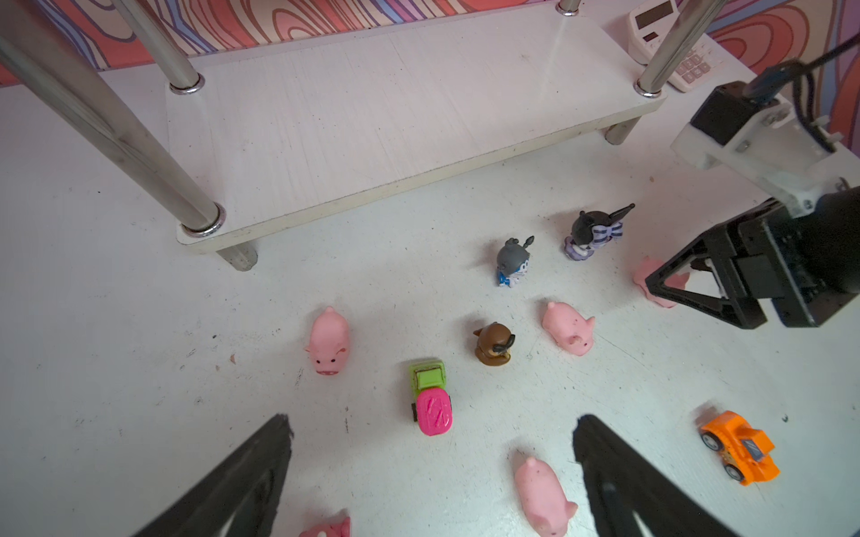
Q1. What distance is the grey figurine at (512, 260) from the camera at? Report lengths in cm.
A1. 26.4cm

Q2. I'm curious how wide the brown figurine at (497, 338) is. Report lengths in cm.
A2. 2.9cm

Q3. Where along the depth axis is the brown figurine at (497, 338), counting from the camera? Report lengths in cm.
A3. 23.1cm

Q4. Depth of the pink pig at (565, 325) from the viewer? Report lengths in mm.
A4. 259mm

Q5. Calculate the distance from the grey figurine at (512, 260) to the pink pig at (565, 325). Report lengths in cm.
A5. 6.9cm

